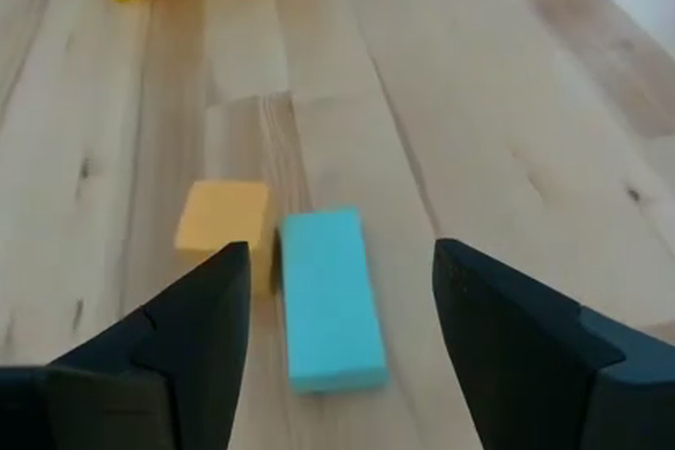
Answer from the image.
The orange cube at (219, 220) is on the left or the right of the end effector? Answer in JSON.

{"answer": "left"}

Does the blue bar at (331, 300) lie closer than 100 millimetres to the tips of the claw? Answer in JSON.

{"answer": true}

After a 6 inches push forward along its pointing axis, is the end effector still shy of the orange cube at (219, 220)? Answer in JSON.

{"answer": false}

